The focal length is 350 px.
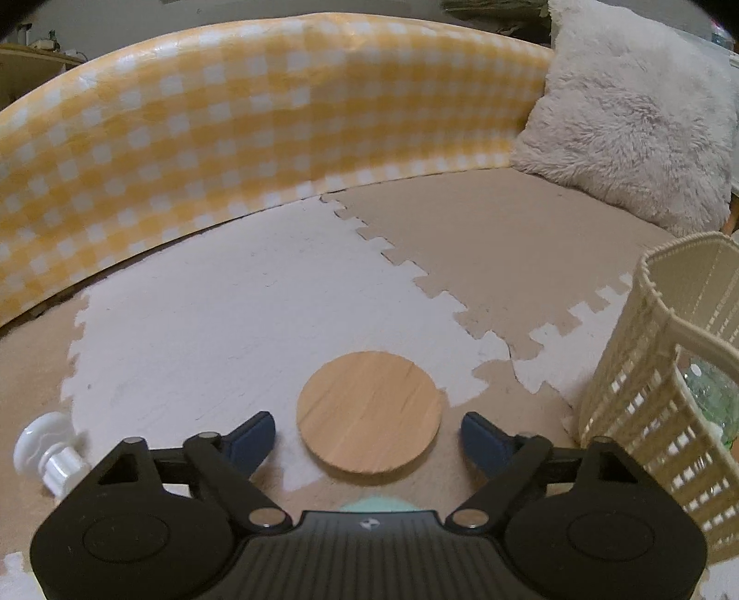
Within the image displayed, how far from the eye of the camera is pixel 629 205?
364 mm

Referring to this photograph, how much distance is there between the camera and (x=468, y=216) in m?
0.333

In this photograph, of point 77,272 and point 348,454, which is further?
point 77,272

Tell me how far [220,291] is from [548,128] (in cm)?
49.2

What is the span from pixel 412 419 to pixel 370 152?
33.9cm

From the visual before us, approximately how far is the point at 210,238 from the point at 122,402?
0.203m

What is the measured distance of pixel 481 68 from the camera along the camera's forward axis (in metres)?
0.327

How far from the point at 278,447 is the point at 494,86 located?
497mm

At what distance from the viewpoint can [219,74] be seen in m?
0.221

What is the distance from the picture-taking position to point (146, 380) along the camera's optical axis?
0.194 m

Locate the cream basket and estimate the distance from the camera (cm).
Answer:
(656, 397), 8.7 cm

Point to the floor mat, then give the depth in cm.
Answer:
[259, 323], 22.9 cm

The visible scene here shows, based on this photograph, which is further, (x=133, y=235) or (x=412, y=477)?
(x=133, y=235)

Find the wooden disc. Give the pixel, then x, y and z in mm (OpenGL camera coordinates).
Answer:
[370, 413], at (1, -35, -155)

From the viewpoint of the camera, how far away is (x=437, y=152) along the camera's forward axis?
419 mm

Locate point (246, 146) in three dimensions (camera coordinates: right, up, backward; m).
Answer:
(-0.121, 0.190, -0.292)

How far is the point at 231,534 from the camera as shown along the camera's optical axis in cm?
5.3

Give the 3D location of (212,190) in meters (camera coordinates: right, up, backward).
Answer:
(-0.161, 0.152, -0.310)

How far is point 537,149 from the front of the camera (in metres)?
0.424

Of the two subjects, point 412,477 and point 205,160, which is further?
point 205,160
